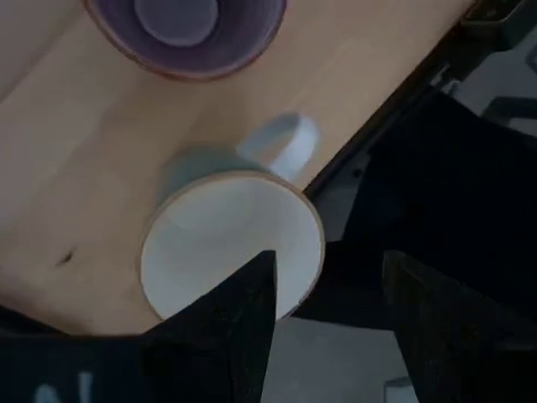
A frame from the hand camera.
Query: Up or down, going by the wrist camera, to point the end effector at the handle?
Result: up
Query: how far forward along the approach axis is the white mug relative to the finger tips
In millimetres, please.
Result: 74 mm
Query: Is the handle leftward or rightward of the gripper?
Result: left
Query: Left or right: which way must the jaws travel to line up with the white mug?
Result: left
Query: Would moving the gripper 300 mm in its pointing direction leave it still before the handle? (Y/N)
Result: N
